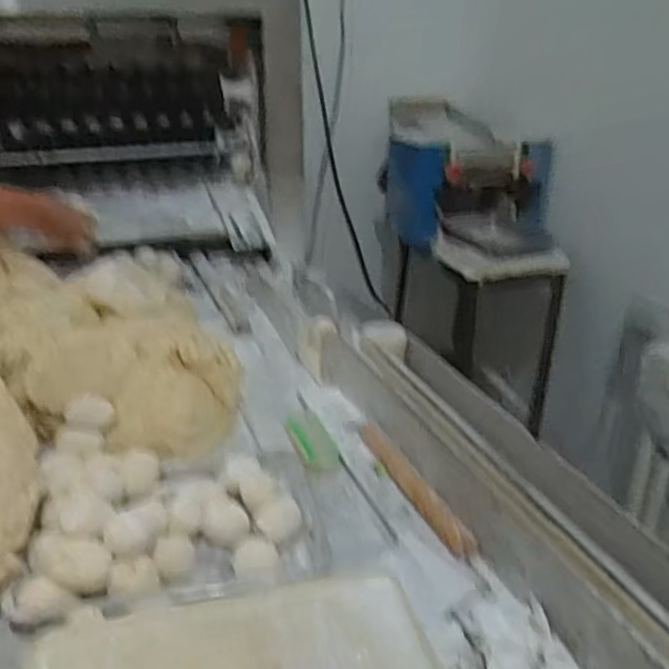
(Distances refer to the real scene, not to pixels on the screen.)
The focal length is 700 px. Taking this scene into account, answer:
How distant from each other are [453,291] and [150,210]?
85.2 cm

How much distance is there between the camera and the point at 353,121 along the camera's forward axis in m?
2.310

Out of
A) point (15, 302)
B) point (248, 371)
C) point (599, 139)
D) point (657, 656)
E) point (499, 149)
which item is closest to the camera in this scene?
point (657, 656)

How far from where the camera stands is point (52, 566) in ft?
2.501

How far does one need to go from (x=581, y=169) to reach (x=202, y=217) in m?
1.030

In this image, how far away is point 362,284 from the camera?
2.471m

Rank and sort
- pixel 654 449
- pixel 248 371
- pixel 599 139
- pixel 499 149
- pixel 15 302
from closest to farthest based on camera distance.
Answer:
pixel 15 302
pixel 248 371
pixel 654 449
pixel 599 139
pixel 499 149

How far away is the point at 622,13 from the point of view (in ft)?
5.514

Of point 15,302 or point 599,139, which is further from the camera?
point 599,139

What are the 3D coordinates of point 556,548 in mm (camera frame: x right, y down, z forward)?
(242, 233, 758)

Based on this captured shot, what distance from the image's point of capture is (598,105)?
1791mm

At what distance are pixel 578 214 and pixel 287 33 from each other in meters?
0.912

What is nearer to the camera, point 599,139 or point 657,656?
point 657,656

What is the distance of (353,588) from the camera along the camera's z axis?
67.1 centimetres

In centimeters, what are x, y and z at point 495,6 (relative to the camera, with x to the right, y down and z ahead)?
(45.1, -91.8, 194.3)

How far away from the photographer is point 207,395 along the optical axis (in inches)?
40.97

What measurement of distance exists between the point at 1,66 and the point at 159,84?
367mm

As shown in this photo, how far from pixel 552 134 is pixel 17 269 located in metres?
1.412

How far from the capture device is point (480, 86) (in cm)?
204.8

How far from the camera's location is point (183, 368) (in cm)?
105.9

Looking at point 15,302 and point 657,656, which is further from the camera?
point 15,302

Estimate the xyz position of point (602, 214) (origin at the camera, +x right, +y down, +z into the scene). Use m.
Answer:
(0.710, -0.317, 1.841)

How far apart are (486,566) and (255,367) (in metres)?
0.663
